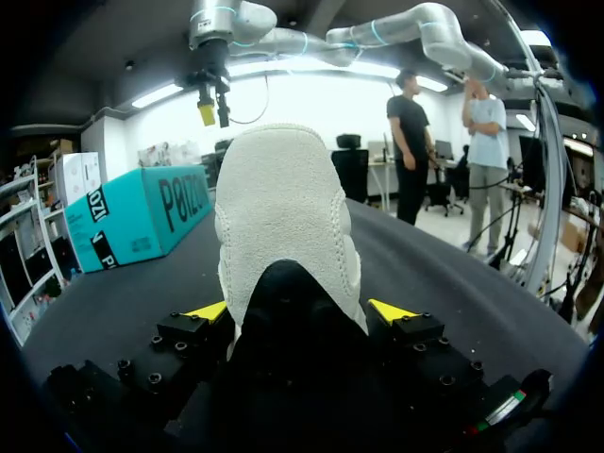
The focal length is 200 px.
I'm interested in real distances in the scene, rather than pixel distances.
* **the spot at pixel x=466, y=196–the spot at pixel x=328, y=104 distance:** 2.94 metres.
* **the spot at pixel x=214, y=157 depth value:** 2.44 metres.
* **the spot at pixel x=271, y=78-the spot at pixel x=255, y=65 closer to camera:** The spot at pixel x=255, y=65.
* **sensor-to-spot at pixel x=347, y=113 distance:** 2.91 metres.
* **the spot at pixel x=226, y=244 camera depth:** 0.08 metres.
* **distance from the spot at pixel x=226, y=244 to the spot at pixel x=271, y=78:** 3.55 metres.
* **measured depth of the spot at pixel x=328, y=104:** 2.82 metres.
